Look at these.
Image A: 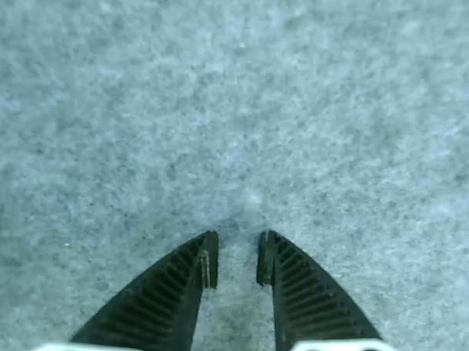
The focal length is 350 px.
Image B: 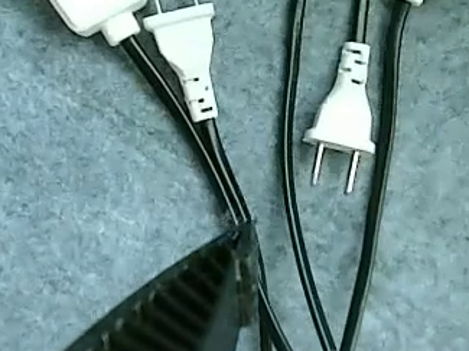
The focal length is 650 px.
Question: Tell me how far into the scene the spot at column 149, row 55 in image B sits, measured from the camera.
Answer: Roughly 225 mm.

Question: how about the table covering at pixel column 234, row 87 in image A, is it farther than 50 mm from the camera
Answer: Yes

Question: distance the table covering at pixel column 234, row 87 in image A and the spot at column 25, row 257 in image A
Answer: 97 mm

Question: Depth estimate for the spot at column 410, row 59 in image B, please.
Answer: Roughly 232 mm.

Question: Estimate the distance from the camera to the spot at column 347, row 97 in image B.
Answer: 222 mm or so.

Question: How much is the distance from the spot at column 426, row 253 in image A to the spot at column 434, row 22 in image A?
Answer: Straight line: 74 mm.

